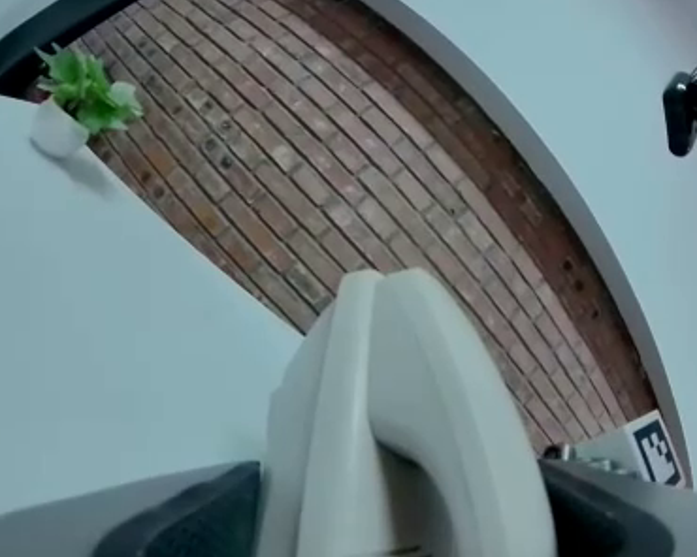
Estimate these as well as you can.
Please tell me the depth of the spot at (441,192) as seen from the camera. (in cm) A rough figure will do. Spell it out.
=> Sixty-eight centimetres.
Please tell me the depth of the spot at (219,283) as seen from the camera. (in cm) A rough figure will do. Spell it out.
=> Thirty-six centimetres.
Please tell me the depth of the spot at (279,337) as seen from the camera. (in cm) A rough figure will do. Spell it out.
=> Thirty-nine centimetres.
